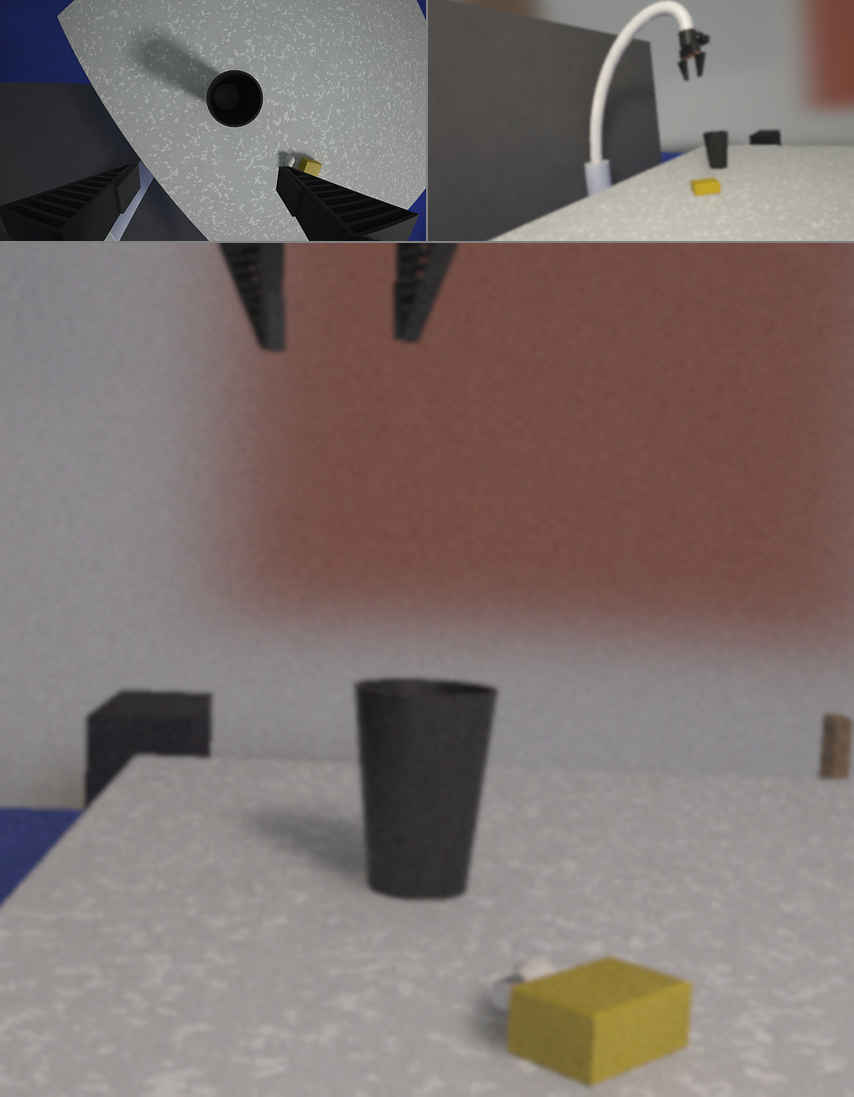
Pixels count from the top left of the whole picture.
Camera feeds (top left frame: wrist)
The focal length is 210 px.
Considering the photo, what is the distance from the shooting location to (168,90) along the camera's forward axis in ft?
1.22

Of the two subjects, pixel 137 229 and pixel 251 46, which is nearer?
pixel 251 46

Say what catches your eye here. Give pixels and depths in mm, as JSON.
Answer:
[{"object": "bulb", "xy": [289, 161], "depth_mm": 382}, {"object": "block", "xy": [310, 167], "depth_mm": 377}, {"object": "cup", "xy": [234, 98], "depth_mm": 375}]

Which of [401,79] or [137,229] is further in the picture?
[137,229]

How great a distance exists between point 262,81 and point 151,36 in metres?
0.22

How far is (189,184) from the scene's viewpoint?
398 mm

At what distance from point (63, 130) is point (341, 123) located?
75.5 centimetres

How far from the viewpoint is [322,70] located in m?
0.38

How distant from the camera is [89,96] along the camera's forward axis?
816mm

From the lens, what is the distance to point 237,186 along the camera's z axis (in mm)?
403

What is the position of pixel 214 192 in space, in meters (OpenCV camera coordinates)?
(0.004, 0.143, 0.403)

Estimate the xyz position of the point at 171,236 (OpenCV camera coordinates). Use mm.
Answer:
(-166, 466, 745)

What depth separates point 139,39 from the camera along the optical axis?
1.168ft

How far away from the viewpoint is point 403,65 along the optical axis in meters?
0.39

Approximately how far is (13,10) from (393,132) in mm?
2571

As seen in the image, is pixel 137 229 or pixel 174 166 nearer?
pixel 174 166

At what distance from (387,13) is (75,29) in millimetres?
750

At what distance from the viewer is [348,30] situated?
14.51 inches
